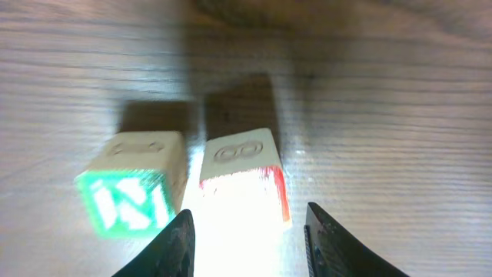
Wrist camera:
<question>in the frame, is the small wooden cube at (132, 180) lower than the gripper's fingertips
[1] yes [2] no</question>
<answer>[2] no</answer>
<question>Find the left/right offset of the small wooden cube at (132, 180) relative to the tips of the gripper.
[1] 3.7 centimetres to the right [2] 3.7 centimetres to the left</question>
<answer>[2] 3.7 centimetres to the left</answer>
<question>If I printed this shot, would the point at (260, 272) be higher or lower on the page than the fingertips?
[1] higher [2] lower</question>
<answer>[2] lower</answer>
